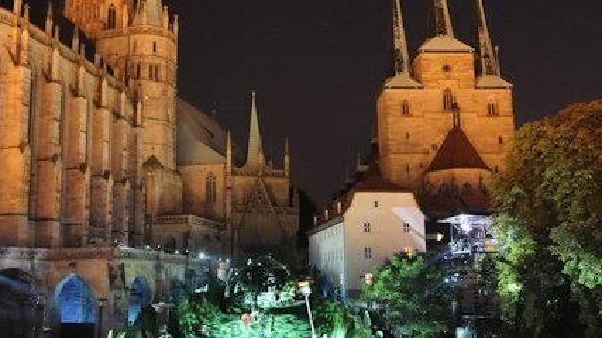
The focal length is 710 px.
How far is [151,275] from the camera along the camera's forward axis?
42706mm

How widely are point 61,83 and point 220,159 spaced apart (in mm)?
22939

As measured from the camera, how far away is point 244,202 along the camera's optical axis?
6800 cm

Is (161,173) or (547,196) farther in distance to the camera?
(161,173)

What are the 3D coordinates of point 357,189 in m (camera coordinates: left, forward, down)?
(-3.96, 50.98, 1.44)

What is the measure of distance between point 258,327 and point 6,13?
83.5 ft

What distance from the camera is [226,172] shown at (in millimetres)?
66633

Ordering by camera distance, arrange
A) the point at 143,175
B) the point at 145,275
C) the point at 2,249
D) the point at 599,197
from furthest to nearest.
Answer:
the point at 143,175, the point at 145,275, the point at 2,249, the point at 599,197

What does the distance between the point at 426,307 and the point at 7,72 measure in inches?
1045

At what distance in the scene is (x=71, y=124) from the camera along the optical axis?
4666 cm

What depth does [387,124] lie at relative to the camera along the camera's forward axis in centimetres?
6399

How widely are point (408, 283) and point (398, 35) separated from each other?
37141mm

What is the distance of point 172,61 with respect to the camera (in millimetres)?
65584

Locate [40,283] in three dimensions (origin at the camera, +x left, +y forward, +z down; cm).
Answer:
(1380, 3680, 610)

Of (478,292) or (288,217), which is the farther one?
(288,217)

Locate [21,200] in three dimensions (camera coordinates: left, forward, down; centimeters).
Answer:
(1556, 3853, 179)

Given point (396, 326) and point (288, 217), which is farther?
point (288, 217)

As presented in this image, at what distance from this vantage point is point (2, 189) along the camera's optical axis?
3878cm

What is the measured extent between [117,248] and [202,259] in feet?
51.8

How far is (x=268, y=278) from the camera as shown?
48.1 meters

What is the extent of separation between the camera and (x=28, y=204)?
133ft

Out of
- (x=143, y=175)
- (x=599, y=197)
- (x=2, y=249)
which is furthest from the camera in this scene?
(x=143, y=175)

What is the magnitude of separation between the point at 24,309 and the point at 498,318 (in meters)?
22.4
